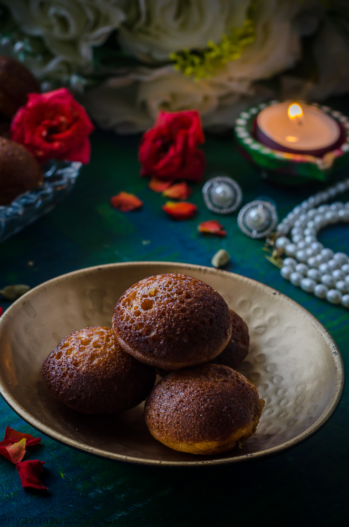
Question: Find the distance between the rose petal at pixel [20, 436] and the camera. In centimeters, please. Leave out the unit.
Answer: 27.2

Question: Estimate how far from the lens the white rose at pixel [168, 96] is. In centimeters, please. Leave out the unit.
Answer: 43.3

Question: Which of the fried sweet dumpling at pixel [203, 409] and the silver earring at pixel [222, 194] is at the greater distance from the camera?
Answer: silver earring

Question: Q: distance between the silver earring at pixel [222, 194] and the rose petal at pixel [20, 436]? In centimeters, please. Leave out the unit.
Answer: 16.3

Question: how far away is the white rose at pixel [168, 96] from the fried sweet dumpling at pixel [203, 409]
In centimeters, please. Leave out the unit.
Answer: 23.7

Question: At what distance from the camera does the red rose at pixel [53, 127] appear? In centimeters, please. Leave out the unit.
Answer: 36.7

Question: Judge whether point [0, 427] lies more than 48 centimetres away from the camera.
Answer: No.

